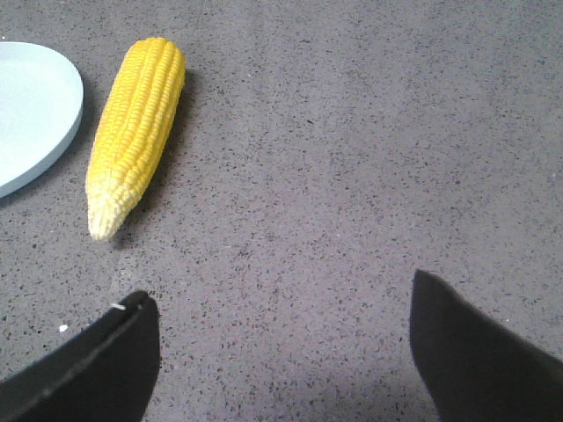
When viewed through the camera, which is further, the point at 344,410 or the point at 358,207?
the point at 358,207

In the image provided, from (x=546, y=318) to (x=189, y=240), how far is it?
0.233m

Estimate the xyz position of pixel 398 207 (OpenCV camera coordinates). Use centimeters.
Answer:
(8.7, 0.5, 31.5)

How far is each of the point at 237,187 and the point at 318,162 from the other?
0.068 meters

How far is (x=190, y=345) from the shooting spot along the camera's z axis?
0.261 meters

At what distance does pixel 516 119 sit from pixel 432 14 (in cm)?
15.6

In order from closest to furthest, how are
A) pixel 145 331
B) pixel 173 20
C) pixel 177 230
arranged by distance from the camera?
pixel 145 331, pixel 177 230, pixel 173 20

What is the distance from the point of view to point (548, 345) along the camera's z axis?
0.846ft

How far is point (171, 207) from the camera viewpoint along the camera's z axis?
318 mm

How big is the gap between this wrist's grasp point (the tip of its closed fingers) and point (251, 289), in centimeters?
16.7

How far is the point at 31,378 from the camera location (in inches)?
2.94

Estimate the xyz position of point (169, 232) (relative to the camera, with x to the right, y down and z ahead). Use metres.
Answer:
(-0.077, 0.022, 0.306)

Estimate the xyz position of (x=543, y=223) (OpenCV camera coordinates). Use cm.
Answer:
(18.4, 1.6, 30.5)

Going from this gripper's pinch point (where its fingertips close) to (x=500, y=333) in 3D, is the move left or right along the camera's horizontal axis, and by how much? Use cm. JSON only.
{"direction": "right", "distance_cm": 4.0}

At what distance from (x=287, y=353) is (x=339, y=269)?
64 millimetres

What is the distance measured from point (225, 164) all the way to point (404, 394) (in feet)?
0.659

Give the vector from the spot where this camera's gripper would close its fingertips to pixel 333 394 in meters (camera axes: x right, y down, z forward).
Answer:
(0.028, 0.077, 0.128)

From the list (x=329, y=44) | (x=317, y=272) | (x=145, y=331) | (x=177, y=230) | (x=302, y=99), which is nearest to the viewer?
(x=145, y=331)

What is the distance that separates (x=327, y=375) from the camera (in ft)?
0.820

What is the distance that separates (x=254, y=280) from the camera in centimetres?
28.4

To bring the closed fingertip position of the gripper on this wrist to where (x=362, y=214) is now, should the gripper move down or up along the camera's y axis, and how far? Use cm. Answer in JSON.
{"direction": "up", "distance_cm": 2.2}

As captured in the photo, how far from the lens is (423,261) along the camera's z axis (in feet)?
0.950

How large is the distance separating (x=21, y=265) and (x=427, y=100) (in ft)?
1.111

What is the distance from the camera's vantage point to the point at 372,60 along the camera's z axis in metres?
0.409

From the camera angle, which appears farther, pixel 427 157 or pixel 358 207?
pixel 427 157

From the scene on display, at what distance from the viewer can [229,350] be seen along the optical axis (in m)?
0.259

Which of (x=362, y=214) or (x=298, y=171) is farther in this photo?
(x=298, y=171)
